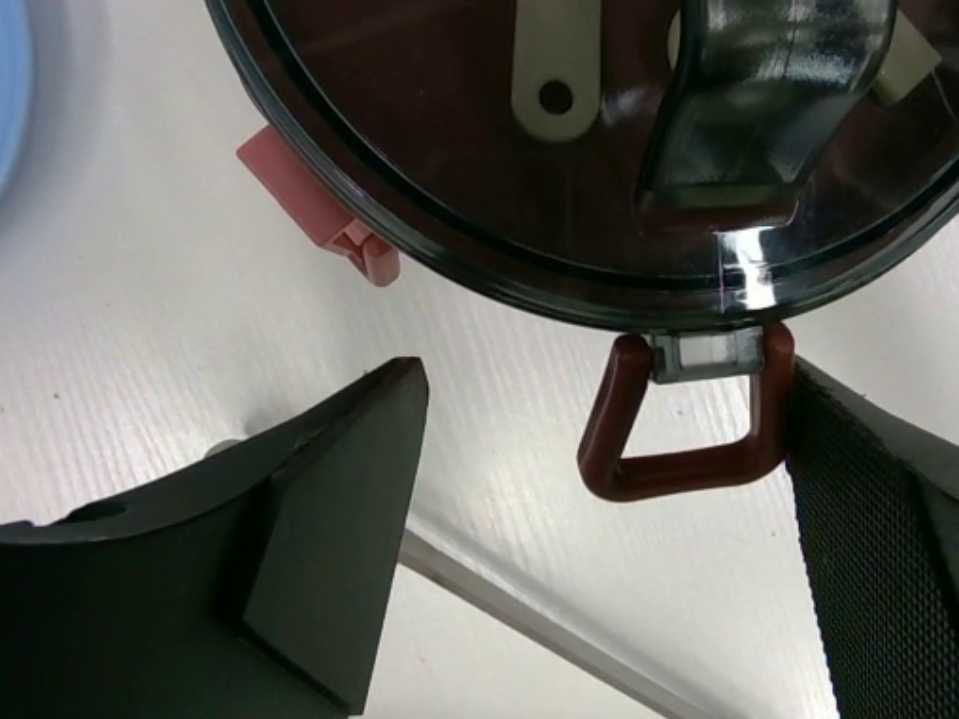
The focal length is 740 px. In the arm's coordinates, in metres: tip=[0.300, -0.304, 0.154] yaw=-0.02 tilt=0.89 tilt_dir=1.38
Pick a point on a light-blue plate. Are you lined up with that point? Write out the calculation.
Light-blue plate: pixel (2, 23)
Where the gripper would land if lowered vertically: (593, 375)
Gap right in the image ≈ -0.175 m
Gap up in the image ≈ 0.107 m
Image right, in the arm's axes = (cos(yaw), sin(yaw)) = (cos(-0.02), sin(-0.02)) = (1.000, -0.020)
Image up, in the arm's axes = (-sin(yaw), cos(yaw)) = (0.020, 1.000)
Move = gap right × image right + gap up × image up = -0.175 × (1.000, -0.020) + 0.107 × (0.020, 1.000) = (-0.173, 0.111) m
New position = tip + move = (0.300, -0.304) + (-0.173, 0.111) = (0.127, -0.193) m
Length of the move = √((-0.173)² + 0.111²) = 0.206 m
Lined up (within 0.02 m)? 0.206 ≥ 0.02, so no
